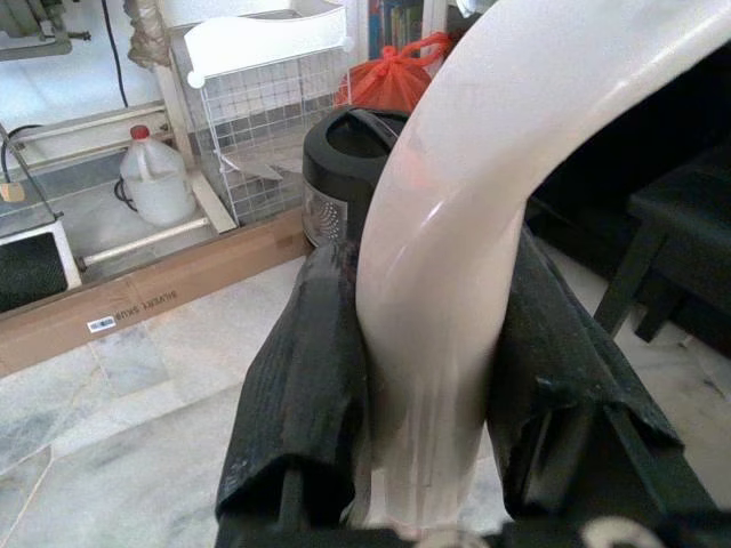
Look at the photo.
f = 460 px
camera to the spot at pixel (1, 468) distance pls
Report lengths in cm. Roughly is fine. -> Approximately 75cm.
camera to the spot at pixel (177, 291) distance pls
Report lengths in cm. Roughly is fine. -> Approximately 95cm.
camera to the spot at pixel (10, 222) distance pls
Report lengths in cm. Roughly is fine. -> Approximately 118cm.
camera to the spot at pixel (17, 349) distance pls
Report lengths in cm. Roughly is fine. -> Approximately 85cm.
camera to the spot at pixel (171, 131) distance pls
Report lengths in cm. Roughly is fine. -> Approximately 113cm.
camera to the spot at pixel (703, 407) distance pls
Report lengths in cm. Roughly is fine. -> Approximately 82cm.
